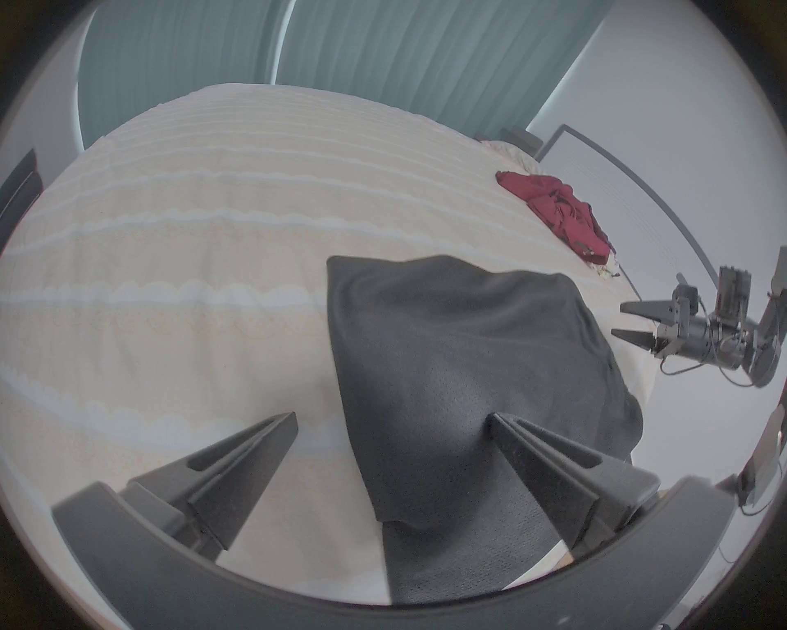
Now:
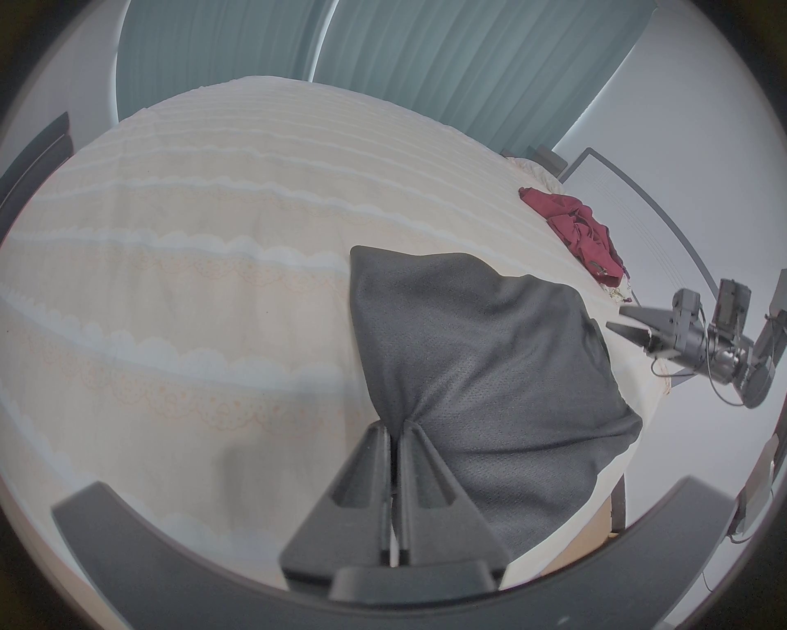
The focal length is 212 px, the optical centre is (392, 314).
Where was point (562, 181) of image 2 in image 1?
[539, 160]
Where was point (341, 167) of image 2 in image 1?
[299, 176]
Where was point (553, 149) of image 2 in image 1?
[527, 128]
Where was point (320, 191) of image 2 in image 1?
[275, 209]
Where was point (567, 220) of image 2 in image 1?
[548, 201]
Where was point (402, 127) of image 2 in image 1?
[368, 122]
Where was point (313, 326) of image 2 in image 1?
[275, 374]
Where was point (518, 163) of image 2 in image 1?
[492, 146]
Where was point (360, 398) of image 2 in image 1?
[334, 448]
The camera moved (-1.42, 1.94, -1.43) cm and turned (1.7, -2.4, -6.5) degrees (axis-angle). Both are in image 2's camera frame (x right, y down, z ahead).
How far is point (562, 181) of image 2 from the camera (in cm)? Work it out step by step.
Same point in image 1: (539, 160)
Lens distortion: too large to triangulate
Estimated depth ≈ 108.9 cm
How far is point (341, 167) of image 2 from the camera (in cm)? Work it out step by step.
Same point in image 1: (299, 176)
Lens distortion: too large to triangulate
Estimated depth ≈ 20.8 cm
